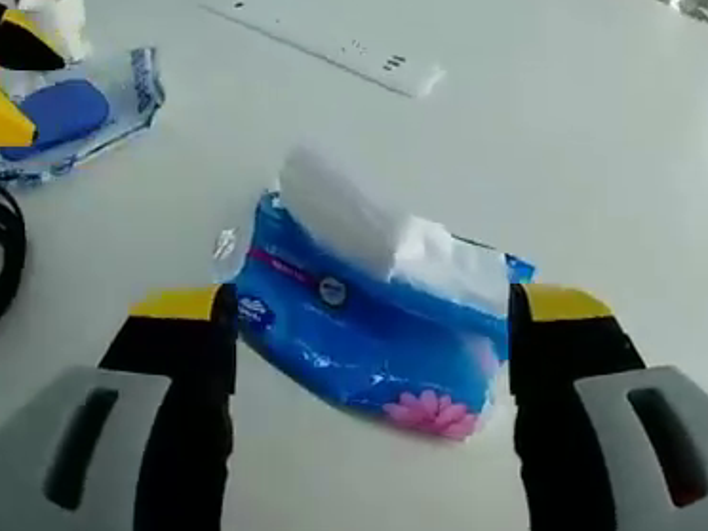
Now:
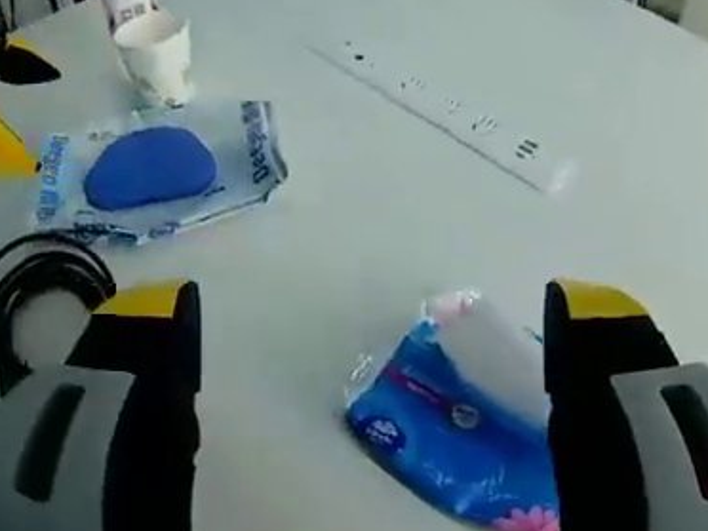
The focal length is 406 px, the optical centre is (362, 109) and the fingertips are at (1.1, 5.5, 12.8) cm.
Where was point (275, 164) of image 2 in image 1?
[155, 92]
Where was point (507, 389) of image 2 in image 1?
[370, 258]
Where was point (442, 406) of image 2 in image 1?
[309, 283]
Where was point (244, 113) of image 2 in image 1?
[132, 58]
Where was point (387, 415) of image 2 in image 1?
[255, 294]
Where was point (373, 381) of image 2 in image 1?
[242, 264]
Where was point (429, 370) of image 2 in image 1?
[287, 243]
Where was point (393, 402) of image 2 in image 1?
[260, 282]
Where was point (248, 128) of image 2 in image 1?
[135, 69]
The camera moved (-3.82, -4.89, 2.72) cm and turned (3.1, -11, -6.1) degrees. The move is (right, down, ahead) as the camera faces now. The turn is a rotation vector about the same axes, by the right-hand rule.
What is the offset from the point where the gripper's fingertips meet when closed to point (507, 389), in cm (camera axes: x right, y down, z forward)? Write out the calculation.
In image 1: (370, 258)
Lens distortion: too large to triangulate
Depth: about 14.0 cm
Right of the camera: about 6.4 cm
Down from the camera: about 12.4 cm
From the fingertips = (right, down, depth) - fingertips = (6.4, 12.4, 14.0) - (1.1, 5.5, 12.8) = (5.3, 6.9, 1.2) cm
Between the fingers? no
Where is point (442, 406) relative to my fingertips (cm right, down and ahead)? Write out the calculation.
In image 1: (309, 283)
Lens distortion: too large to triangulate
Depth: about 15.1 cm
Right of the camera: about 3.8 cm
Down from the camera: about 14.0 cm
From the fingertips = (right, down, depth) - fingertips = (3.8, 14.0, 15.1) - (1.1, 5.5, 12.8) = (2.7, 8.5, 2.3) cm
Between the fingers? no
